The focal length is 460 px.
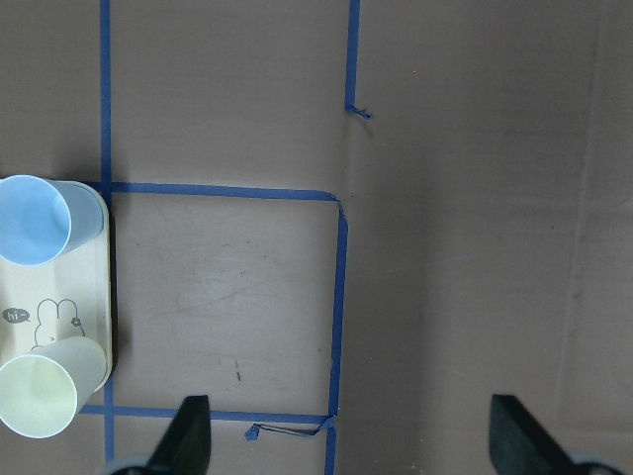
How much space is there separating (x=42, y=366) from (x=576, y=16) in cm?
62.8

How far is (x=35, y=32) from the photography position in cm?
44.1

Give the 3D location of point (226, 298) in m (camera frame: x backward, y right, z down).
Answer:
(-0.474, -0.095, 0.061)

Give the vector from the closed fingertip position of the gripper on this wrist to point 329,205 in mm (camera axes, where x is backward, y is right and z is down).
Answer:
(-300, -2, -92)

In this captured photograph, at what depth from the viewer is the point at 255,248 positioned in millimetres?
467

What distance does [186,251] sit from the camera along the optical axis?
18.42 inches

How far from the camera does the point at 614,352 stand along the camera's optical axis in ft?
1.573

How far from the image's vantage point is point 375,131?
45.1 cm

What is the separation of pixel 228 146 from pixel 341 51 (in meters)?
0.143

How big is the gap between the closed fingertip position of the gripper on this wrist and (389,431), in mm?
369

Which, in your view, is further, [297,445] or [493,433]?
[297,445]

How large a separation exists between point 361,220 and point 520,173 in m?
0.164

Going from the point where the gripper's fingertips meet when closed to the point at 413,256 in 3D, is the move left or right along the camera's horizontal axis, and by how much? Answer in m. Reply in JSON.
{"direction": "right", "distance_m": 0.084}

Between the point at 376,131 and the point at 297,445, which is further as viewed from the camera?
the point at 297,445

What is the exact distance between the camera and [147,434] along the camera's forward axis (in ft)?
1.622

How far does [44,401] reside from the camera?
44.6 cm

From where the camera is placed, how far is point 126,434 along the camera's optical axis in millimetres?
495

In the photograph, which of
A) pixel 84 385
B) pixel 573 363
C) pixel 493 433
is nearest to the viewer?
pixel 493 433

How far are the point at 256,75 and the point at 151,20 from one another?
112mm

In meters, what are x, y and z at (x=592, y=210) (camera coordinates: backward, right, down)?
(-0.460, 0.275, -0.029)

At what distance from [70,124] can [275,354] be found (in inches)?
12.19

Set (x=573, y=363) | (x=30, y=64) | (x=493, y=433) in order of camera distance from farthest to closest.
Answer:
(x=573, y=363) → (x=30, y=64) → (x=493, y=433)

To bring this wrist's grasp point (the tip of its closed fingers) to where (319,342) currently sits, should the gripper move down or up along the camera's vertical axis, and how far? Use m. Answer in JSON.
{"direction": "down", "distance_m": 0.051}

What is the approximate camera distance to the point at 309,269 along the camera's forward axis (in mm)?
469

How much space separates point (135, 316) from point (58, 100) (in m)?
0.228

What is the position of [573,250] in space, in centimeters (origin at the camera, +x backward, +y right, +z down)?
(-46.5, 25.8, 1.2)

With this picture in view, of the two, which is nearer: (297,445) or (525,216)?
(525,216)
